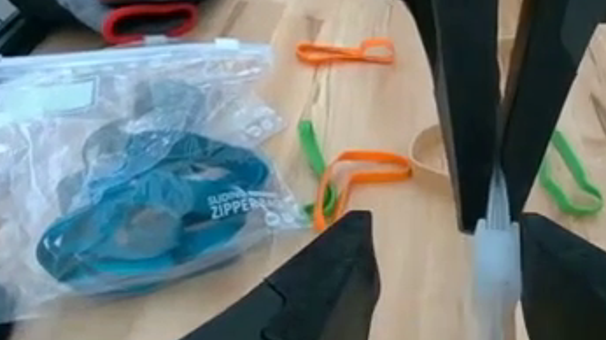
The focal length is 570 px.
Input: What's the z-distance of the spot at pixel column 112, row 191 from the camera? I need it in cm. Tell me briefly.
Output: Around 29.5 cm.
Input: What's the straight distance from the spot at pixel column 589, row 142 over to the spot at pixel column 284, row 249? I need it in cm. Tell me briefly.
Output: Somewhere around 19.4 cm.
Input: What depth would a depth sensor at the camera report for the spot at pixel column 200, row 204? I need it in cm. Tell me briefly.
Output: It's about 29.1 cm away.
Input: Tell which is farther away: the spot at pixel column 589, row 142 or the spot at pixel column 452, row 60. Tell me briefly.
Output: Farther: the spot at pixel column 589, row 142
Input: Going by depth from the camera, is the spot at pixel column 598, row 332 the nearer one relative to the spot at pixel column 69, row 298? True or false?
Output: True
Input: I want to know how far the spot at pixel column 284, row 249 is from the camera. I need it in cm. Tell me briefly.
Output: Approximately 30.7 cm.
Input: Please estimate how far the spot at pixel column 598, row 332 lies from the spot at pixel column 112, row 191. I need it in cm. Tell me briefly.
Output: Just about 26.1 cm.
